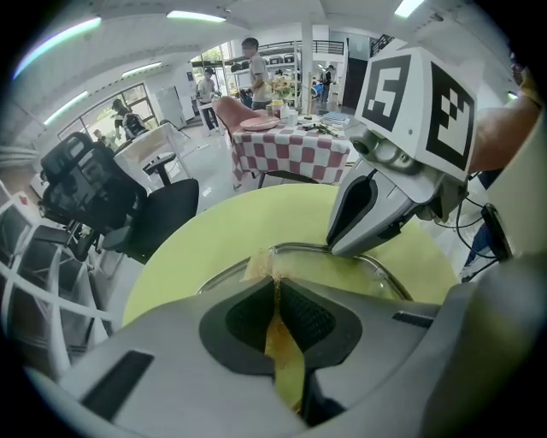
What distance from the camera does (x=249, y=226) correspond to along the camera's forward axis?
197mm

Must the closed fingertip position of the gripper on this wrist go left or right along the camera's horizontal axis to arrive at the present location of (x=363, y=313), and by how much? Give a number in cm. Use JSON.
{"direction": "right", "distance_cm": 3.4}

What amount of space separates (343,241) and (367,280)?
2.94 inches

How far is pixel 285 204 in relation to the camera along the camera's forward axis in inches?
8.67

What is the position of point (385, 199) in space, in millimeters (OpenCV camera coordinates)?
(87, -12, 82)

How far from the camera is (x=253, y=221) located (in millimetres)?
201

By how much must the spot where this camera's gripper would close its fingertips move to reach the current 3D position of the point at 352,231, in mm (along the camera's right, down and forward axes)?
(69, -38, 5)

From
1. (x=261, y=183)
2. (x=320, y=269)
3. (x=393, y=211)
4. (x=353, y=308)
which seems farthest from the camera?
(x=261, y=183)

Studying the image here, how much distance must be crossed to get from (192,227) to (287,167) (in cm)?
63.5

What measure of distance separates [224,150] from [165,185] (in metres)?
1.77

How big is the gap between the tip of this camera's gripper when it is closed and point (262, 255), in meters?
0.04

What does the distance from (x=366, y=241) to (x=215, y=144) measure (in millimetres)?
3136

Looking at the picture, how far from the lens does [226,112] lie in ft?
3.00

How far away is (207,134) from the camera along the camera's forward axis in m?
2.96

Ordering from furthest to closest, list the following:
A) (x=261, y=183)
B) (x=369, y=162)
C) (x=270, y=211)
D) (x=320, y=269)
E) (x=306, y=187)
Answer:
(x=261, y=183) > (x=306, y=187) > (x=270, y=211) > (x=320, y=269) > (x=369, y=162)

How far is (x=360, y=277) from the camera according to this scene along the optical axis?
0.14 m

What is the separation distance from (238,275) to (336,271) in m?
0.12

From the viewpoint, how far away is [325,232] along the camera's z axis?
0.600ft

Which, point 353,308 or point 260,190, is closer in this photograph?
point 353,308

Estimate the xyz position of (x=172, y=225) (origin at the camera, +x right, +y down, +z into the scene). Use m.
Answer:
(-0.514, 0.050, 0.552)

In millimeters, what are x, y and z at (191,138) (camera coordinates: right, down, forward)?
(-2333, -2198, 2976)

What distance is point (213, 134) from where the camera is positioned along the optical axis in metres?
2.90

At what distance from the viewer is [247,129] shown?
2.191 feet

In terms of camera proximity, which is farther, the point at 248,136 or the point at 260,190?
the point at 248,136

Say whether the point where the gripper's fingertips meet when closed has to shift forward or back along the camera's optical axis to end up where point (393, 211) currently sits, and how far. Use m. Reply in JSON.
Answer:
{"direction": "back", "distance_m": 0.036}

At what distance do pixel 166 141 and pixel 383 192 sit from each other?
1822 millimetres

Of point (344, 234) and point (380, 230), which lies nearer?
point (380, 230)
